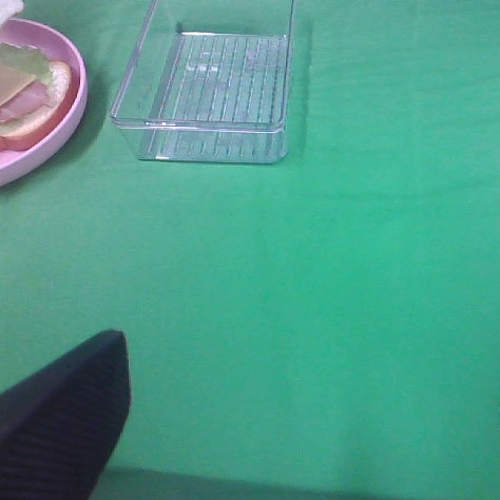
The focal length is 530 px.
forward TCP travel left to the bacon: 35 centimetres
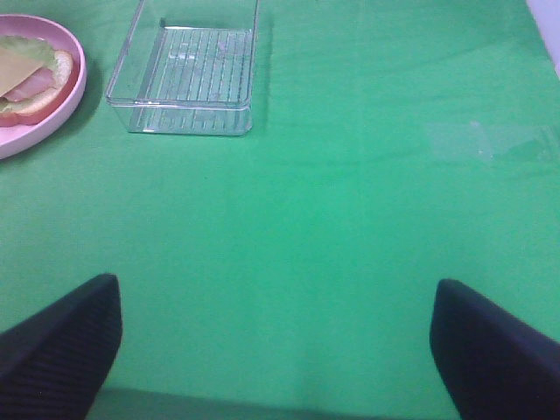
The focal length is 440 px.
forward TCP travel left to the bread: 32 centimetres
